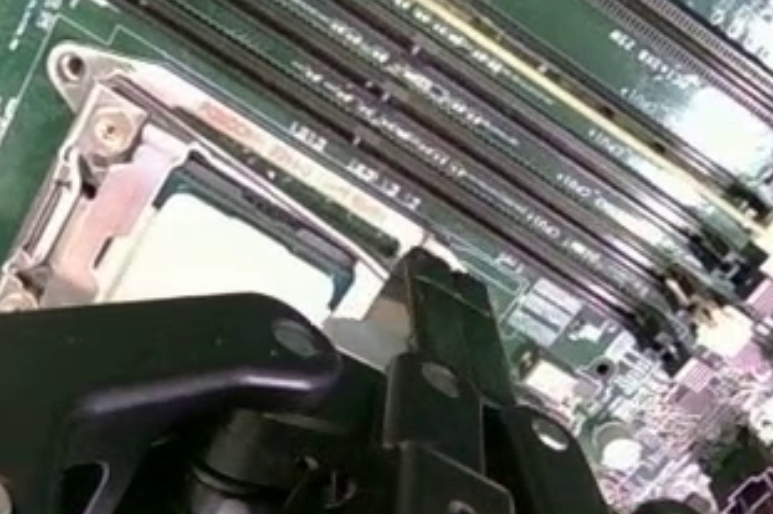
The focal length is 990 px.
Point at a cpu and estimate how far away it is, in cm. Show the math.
Position in the image: (229, 249)
Endpoints: (126, 245), (314, 266)
Apparent size = sqrt((314 - 126)^2 + (266 - 245)^2) = 189 px
Real size ≈ 3.8 cm
Depth = focal length * real size / apparent size = 990 * 3.8 / 189 = 19.9 cm
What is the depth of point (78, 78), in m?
0.192
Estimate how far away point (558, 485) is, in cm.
11.6
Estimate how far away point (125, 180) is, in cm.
19.2
